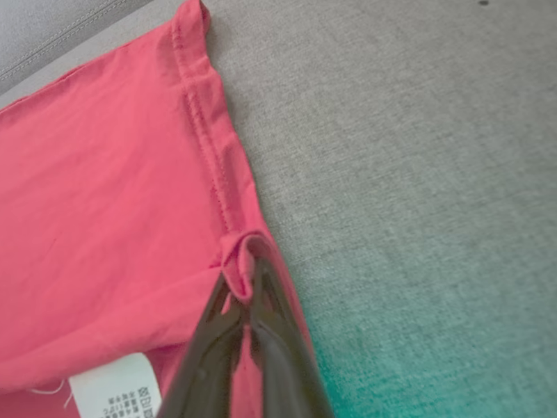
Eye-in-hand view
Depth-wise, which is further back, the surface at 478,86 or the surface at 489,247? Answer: the surface at 478,86
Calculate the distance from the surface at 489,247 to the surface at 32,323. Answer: 174 millimeters
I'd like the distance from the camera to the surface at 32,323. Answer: 130 millimeters
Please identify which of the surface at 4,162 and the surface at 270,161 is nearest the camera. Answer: the surface at 270,161
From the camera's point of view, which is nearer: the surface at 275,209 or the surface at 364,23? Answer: the surface at 275,209
